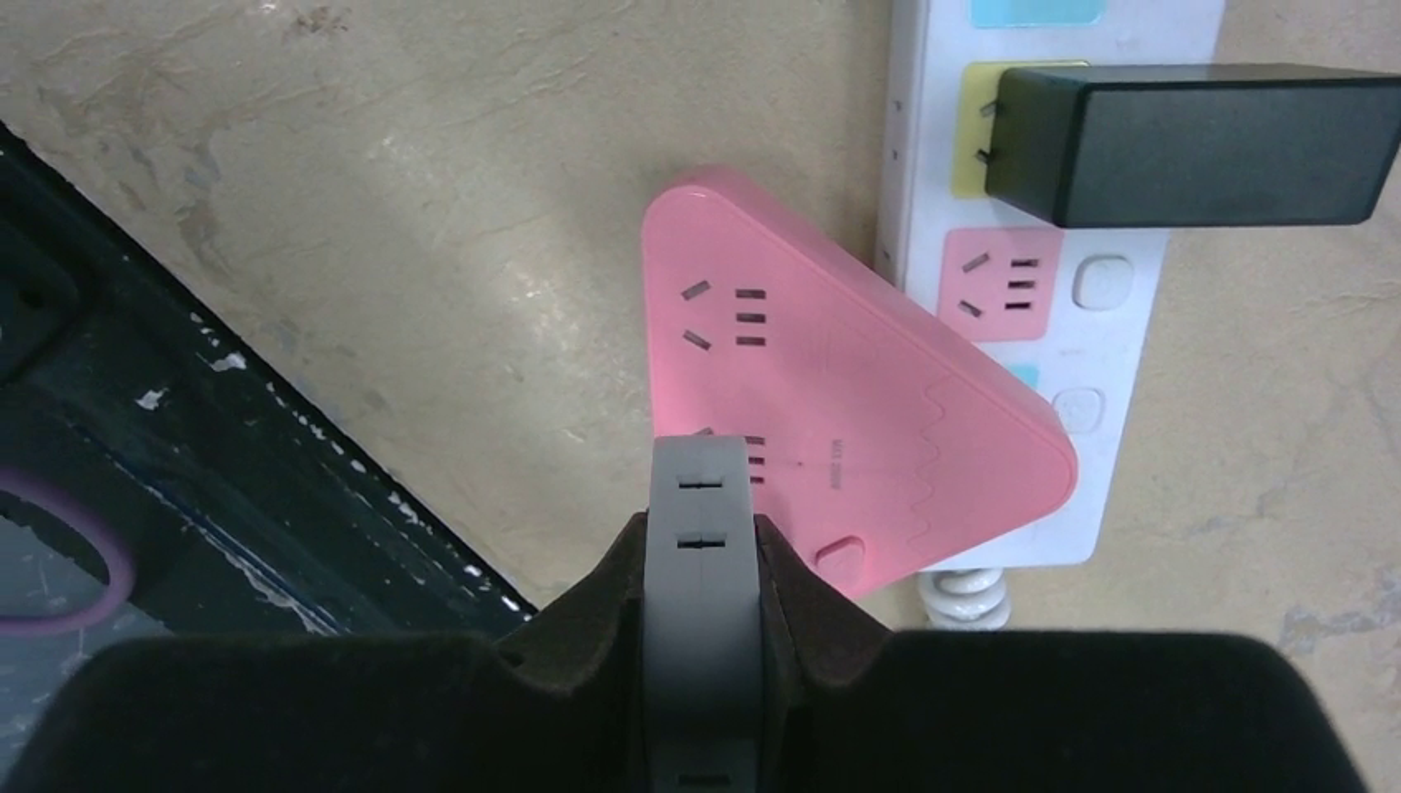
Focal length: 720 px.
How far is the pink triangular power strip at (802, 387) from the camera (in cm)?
19.5
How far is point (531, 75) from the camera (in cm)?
20.6
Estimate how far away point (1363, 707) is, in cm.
32.6
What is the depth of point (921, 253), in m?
0.20
